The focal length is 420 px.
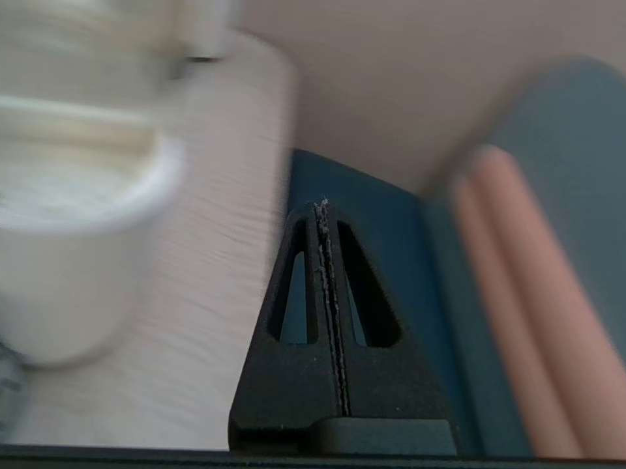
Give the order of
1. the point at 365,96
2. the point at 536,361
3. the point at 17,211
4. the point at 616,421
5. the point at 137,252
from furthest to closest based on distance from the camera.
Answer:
the point at 365,96, the point at 536,361, the point at 616,421, the point at 137,252, the point at 17,211

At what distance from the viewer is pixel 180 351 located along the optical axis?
50.1 cm

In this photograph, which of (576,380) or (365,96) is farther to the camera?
(365,96)

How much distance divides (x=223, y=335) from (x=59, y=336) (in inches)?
8.40

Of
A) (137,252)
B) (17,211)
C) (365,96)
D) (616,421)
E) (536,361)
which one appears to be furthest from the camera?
(365,96)

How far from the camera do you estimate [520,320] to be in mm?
873

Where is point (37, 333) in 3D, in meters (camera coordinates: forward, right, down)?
(0.354, -0.248, 0.089)

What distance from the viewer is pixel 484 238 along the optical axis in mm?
1049

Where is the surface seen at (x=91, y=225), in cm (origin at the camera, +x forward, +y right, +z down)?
(28.4, -15.8, -0.6)

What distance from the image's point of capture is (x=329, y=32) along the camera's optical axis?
3.501 feet

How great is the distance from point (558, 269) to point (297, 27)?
2.664 feet

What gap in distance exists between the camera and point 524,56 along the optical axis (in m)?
1.111

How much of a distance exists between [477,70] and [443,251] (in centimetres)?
49.9

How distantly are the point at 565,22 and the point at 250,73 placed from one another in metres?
0.763

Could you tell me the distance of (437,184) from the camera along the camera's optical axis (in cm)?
138.8

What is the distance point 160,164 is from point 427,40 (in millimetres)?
971

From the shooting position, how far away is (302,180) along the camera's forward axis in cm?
126.4

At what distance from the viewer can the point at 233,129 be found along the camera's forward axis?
0.821 m

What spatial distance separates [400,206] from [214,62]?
28.38 inches

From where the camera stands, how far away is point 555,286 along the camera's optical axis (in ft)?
2.721

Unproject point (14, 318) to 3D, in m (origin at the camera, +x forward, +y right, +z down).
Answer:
(0.332, -0.253, 0.071)

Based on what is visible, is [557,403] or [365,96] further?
[365,96]
